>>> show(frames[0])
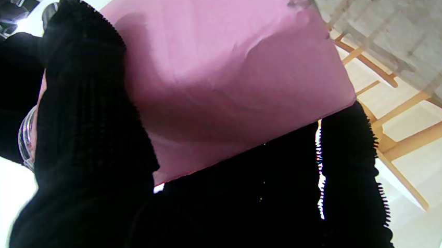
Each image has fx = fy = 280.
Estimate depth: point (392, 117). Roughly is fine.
Approx. 41 centimeters
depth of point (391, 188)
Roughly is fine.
Approx. 36 centimeters
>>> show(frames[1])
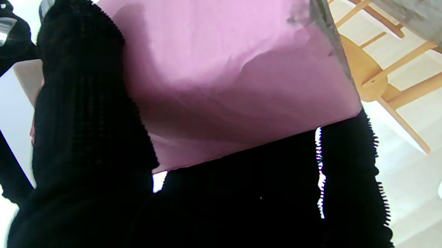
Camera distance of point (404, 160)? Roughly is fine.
Approx. 36 centimeters
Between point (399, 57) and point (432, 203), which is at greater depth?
Point (399, 57)
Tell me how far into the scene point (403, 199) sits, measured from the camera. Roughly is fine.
Approx. 34 centimeters
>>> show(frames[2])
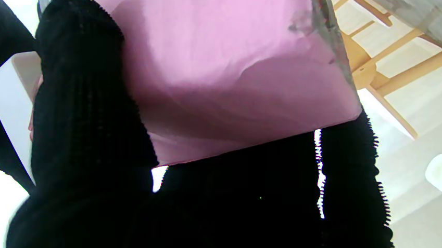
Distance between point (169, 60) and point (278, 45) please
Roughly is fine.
Approx. 3 centimeters
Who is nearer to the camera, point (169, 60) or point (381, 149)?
Point (169, 60)
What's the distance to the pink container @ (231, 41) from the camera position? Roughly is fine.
Approx. 7 centimeters
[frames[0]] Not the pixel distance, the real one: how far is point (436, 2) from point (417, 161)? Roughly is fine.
Approx. 23 centimeters
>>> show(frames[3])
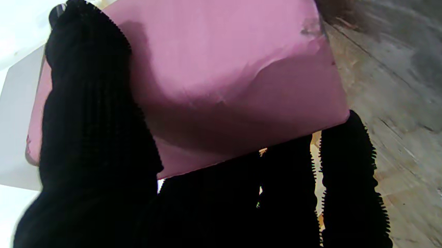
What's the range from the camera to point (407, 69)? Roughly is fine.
Approx. 9 centimeters
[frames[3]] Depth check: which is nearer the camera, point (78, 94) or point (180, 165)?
Point (78, 94)
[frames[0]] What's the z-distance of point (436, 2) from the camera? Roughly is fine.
Approx. 21 centimeters
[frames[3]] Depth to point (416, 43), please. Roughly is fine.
Approx. 8 centimeters
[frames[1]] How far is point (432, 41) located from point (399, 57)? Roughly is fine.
Approx. 5 centimeters
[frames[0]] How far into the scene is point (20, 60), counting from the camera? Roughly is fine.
Approx. 21 centimeters
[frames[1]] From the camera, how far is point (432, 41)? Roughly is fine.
Approx. 39 centimeters
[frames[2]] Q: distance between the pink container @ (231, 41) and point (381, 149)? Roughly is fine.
Approx. 37 centimeters
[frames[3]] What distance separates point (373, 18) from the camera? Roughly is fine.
Approx. 9 centimeters
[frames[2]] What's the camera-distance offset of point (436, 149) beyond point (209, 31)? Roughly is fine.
Approx. 27 centimeters
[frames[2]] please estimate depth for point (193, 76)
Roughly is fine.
Approx. 8 centimeters
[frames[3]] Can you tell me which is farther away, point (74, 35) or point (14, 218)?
Point (14, 218)
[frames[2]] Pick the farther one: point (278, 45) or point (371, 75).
Point (371, 75)
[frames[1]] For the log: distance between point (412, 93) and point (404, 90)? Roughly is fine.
Approx. 1 centimeter
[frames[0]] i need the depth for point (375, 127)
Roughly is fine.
Approx. 41 centimeters
